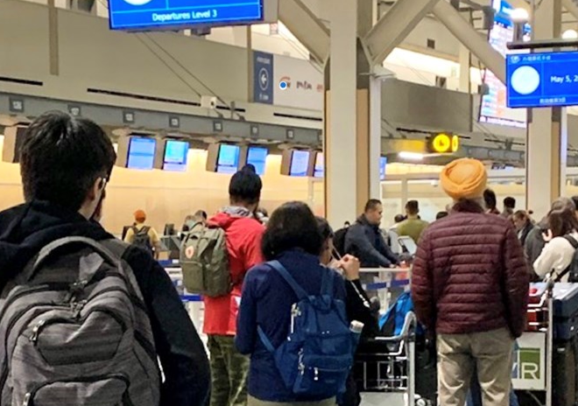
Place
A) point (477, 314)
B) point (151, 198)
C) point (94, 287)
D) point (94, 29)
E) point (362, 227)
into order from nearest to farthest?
point (94, 287) < point (477, 314) < point (362, 227) < point (94, 29) < point (151, 198)

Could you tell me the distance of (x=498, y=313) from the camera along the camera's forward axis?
5.62m

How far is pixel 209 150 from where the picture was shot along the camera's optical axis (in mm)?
17874

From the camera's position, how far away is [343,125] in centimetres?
1121

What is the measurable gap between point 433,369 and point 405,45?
21.6 metres

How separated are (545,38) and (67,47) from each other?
6.49 m

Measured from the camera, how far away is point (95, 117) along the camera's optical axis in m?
14.3

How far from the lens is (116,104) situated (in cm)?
1463

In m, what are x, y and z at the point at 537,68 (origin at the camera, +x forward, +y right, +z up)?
(13.85, 3.09, 1.67)

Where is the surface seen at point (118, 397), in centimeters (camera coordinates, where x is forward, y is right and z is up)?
(227, -34, -39)

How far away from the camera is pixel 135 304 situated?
7.66ft

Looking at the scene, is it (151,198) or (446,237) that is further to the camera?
(151,198)

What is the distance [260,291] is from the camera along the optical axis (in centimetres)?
457

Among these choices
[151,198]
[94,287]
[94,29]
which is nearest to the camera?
[94,287]

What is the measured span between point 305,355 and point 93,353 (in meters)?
2.29

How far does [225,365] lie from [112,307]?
3861 mm

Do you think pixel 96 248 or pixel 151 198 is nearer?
pixel 96 248

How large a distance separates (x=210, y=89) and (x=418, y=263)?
11.1 metres

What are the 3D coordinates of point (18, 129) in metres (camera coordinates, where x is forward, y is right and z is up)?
(13.57, -3.23, 0.88)

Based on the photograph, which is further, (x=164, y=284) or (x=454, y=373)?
(x=454, y=373)

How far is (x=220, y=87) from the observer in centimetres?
1683

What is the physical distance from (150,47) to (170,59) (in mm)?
420

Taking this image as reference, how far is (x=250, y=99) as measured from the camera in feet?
57.8
